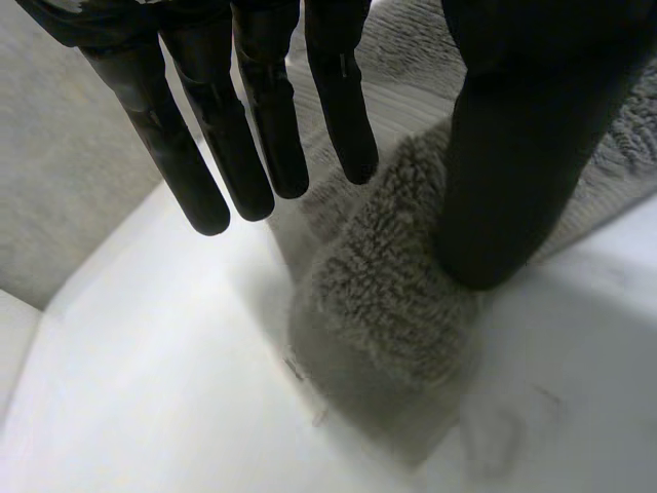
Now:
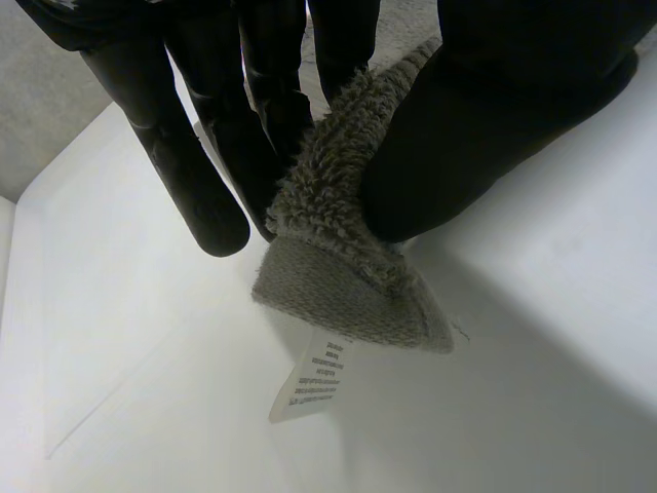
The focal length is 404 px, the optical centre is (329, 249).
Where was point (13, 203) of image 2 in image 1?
[40, 311]
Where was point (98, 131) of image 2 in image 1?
[135, 222]
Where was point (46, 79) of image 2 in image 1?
[84, 172]
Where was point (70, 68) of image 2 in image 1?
[109, 158]
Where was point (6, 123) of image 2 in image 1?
[40, 223]
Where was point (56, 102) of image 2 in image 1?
[94, 195]
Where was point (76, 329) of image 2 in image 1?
out of view
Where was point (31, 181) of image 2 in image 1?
[63, 284]
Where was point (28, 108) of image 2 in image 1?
[63, 204]
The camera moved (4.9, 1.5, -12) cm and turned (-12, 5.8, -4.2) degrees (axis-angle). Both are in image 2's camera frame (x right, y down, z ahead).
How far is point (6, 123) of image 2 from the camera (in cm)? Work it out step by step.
Match in image 1: (40, 223)
Lens distortion: small
Without the rotation = (40, 223) rotated by (12, -5.8, 4.2) degrees = (-36, 103)
Parallax in x = -36 - 6 = -42 px
Pixels from centre = -36 - 329 = -365 px
Depth = (focal length * move right - pixels from centre * move ahead) / parallax = (404 * 4.9 - (-365) * (-12)) / (-42) = (1979.6 - 4380) / (-42) = -2400.4 / (-42) = 57.2 cm
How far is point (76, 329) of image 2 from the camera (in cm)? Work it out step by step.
Match in image 1: out of view, so can't triangulate
Depth by eye: about 31.7 cm
